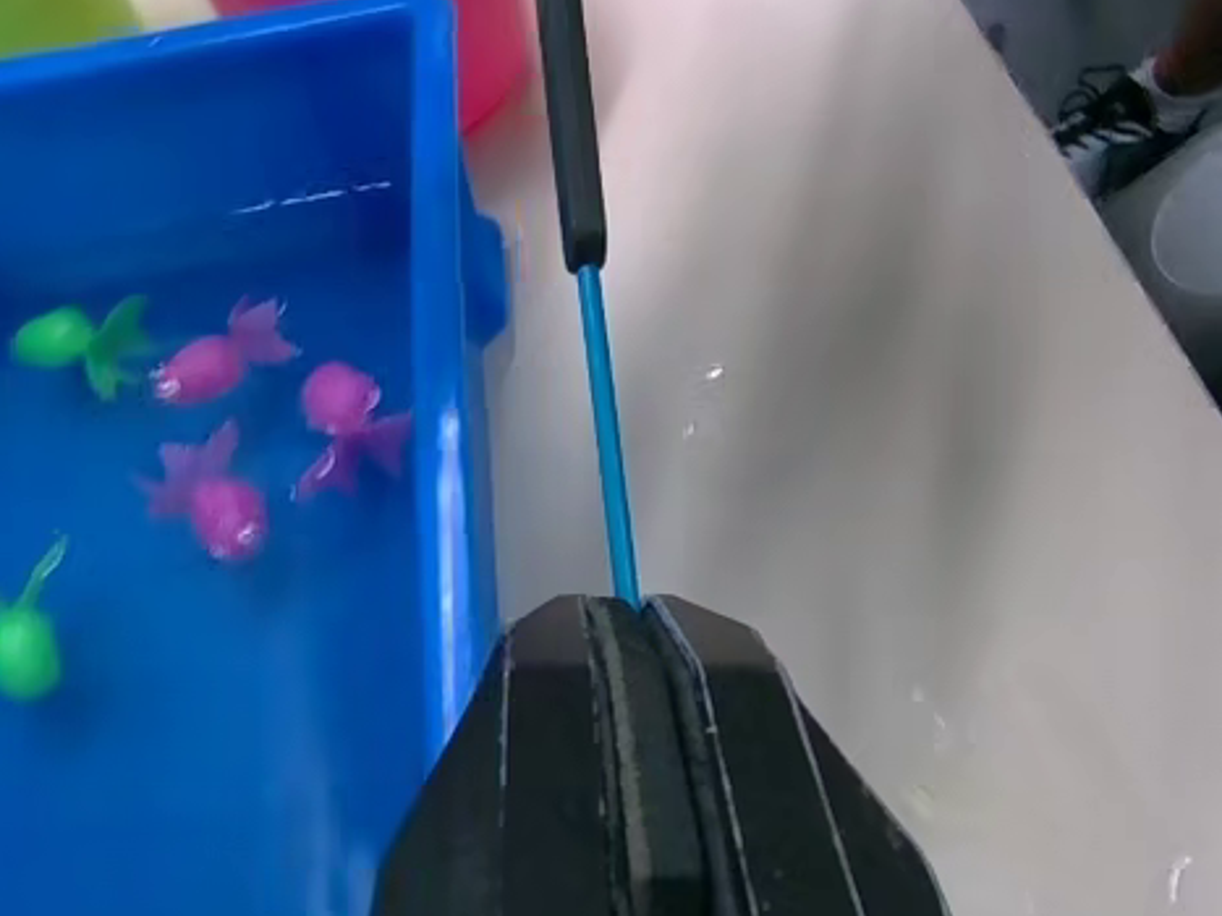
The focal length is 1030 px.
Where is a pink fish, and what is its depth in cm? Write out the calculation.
Position in the image: (213, 365)
Endpoints: (155, 388), (275, 324)
Span in the image = √((275 − 155)² + (388 − 324)²) = 136 px
Physical span ≈ 3.6 cm
Depth = focal length × physical span ÷ span in the image = 1030 × 3.6 ÷ 136 = 27.3 cm
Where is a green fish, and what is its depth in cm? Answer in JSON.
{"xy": [61, 338], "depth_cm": 28.7}
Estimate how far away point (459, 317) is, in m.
0.213
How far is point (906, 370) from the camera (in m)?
0.292
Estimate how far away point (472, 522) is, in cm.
19.8
